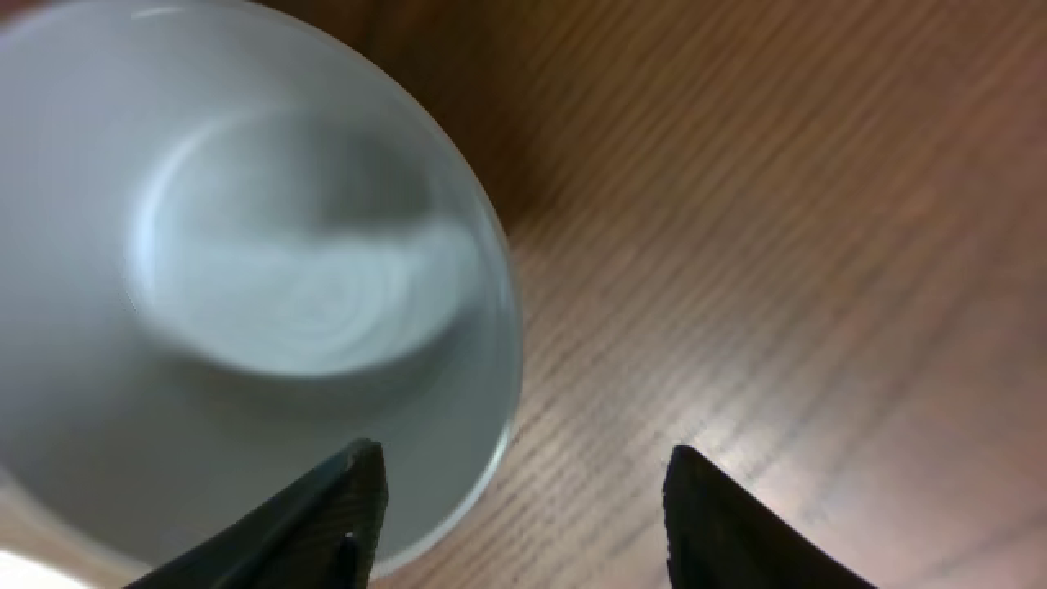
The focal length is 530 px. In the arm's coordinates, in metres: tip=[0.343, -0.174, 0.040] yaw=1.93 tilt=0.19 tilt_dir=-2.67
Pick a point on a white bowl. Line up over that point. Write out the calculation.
White bowl: at (252, 319)
Spot straight below the gripper: (523, 371)
Offset right in the image ≈ -0.073 m
Offset up in the image ≈ 0.015 m
Image right, in the arm's axes = (cos(yaw), sin(yaw)) = (cos(1.93), sin(1.93)) = (-0.352, 0.936)
Image up, in the arm's axes = (-sin(yaw), cos(yaw)) = (-0.936, -0.352)
Move = offset right × image right + offset up × image up = -0.073 × (-0.352, 0.936) + 0.015 × (-0.936, -0.352) = (0.012, -0.074) m
Goal = tip + move = (0.343, -0.174) + (0.012, -0.074) = (0.355, -0.248) m
Length of the move = √(0.012² + (-0.074)²) = 0.075 m
Lined up before the move (within 0.02 m)? 0.075 ≥ 0.02, so no
